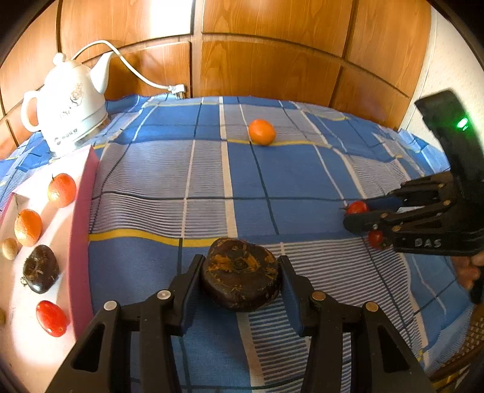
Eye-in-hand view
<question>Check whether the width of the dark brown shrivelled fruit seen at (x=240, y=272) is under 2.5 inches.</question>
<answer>yes</answer>
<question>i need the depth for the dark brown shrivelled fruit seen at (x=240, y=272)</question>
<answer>3.8 inches</answer>
